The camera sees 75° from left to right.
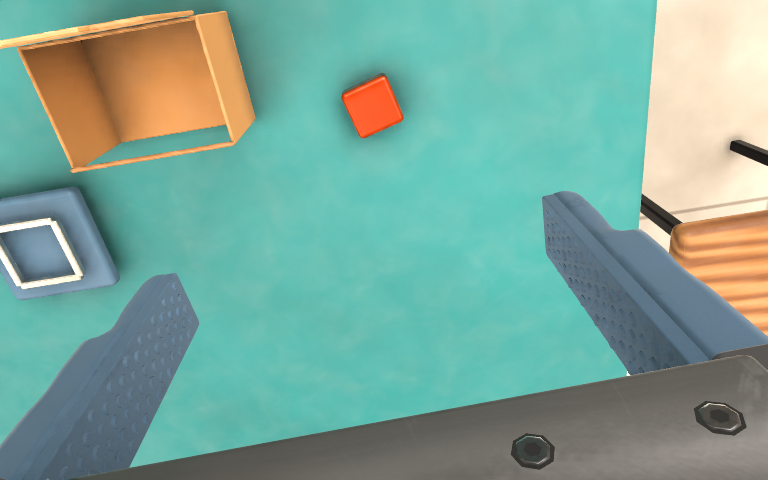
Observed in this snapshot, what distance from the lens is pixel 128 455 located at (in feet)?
0.367

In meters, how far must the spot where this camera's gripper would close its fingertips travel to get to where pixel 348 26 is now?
0.373

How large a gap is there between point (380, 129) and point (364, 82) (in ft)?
0.151

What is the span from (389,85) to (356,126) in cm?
5.0

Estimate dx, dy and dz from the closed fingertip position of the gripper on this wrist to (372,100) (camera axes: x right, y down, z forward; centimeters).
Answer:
(-0.4, -13.9, 31.8)

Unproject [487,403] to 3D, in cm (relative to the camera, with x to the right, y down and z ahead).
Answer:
(1.3, 2.1, 6.4)

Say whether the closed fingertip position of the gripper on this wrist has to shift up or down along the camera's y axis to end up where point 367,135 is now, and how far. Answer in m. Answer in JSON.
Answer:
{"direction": "up", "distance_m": 0.109}

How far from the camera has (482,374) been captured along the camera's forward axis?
65.9 cm

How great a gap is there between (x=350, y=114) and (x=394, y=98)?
0.045 meters

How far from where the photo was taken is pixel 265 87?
1.588ft

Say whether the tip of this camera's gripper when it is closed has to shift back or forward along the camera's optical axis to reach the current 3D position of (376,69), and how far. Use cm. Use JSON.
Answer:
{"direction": "forward", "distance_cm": 32.8}

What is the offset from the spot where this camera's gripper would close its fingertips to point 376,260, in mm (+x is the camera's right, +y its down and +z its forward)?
(-2, 17, 423)

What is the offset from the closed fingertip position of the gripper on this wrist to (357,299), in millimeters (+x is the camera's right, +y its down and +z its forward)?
(-25, 65, 446)

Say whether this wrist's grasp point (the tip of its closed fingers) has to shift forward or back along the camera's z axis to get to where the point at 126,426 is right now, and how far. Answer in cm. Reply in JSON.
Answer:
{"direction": "back", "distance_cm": 3.9}

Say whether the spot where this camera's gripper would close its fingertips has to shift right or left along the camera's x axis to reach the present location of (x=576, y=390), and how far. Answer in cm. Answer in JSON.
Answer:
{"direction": "right", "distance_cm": 3.1}

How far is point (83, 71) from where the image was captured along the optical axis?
452 millimetres

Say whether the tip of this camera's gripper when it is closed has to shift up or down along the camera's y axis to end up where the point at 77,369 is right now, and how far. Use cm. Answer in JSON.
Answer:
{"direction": "down", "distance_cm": 2.3}

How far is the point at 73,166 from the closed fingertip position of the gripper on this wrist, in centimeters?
37.3

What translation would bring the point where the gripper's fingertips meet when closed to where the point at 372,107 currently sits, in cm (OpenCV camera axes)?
(-0.4, -13.3, 32.1)

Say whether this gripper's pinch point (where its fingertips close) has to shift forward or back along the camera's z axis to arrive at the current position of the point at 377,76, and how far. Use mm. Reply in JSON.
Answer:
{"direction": "forward", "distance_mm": 315}
